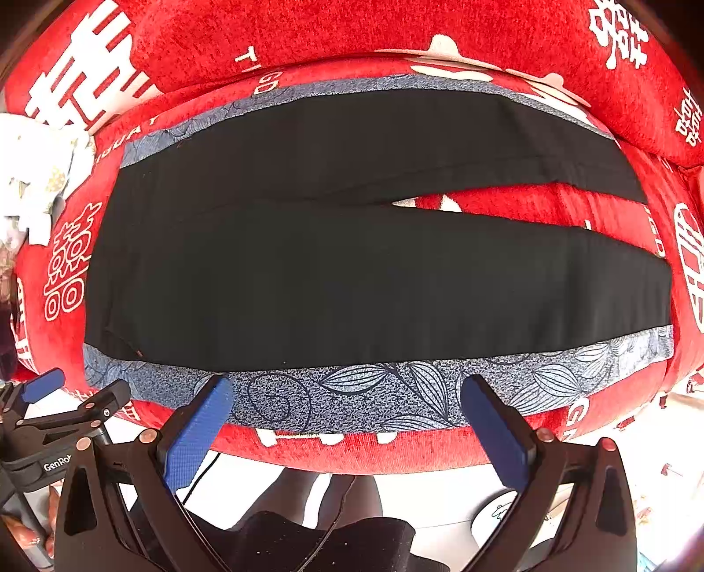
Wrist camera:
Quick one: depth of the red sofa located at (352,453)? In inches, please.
about 8.3 in
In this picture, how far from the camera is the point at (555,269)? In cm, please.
about 18.6 cm
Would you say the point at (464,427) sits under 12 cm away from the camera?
no
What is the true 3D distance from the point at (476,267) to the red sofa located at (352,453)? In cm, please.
about 18.8 cm
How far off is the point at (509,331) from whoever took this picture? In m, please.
about 0.187 m
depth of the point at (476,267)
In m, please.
about 0.193 m
